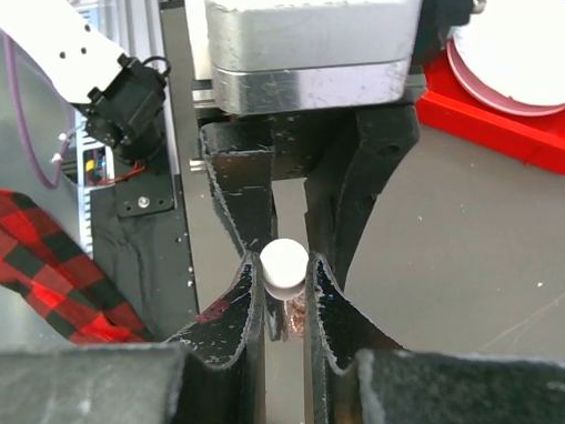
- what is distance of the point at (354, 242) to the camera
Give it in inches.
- Approximately 7.3 inches.
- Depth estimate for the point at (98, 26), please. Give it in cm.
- The depth is 64.9 centimeters.
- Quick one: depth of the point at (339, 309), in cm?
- I'd estimate 9.6 centimeters.
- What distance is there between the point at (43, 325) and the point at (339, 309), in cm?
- About 50.3 centimeters, straight-line.
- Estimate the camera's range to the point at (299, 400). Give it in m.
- Around 0.470 meters.
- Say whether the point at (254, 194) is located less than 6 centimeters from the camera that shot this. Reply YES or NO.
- NO
